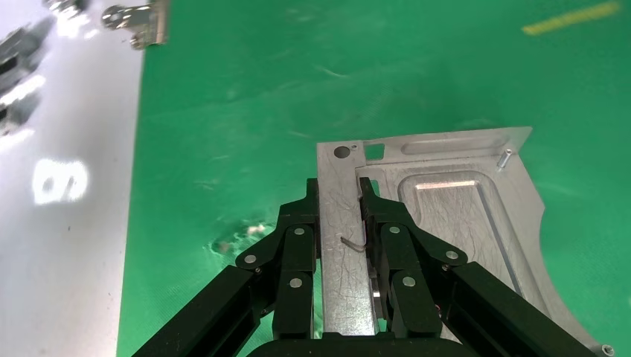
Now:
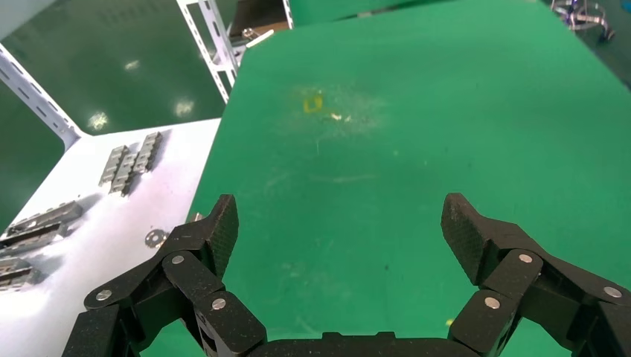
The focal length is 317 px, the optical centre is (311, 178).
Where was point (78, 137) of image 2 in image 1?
out of view
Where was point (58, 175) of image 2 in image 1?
out of view
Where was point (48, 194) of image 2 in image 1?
out of view
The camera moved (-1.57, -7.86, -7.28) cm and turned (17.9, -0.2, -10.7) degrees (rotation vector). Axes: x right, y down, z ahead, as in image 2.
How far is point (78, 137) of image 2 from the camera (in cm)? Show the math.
In image 1: out of view, so can't triangulate
Depth: about 81.0 cm
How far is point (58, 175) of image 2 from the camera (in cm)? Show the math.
In image 1: out of view, so can't triangulate
Depth: about 70.3 cm
